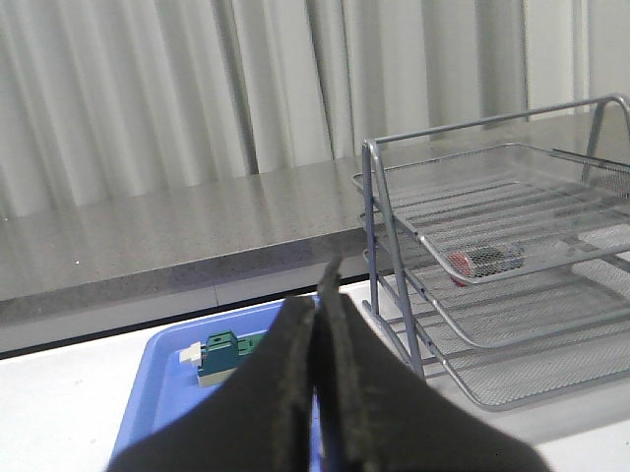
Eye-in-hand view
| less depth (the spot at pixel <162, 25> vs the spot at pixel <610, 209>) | The spot at pixel <610, 209> |
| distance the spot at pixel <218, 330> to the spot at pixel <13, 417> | 25.0 cm |
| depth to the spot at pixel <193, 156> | 118.6 cm |
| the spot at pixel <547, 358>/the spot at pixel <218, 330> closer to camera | The spot at pixel <547, 358> |
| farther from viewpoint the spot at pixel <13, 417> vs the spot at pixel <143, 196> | The spot at pixel <143, 196> |
